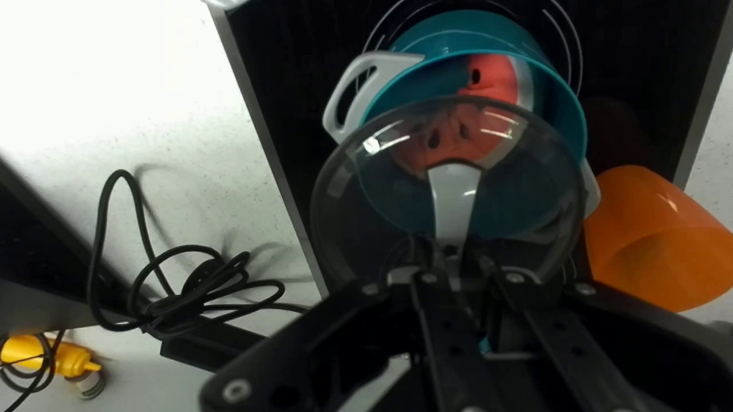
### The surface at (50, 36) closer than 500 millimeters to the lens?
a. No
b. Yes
b.

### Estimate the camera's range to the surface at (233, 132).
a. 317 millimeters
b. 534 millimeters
a.

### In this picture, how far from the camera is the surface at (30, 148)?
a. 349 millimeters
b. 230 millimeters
a.

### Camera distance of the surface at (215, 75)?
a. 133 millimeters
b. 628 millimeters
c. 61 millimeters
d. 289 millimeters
d.

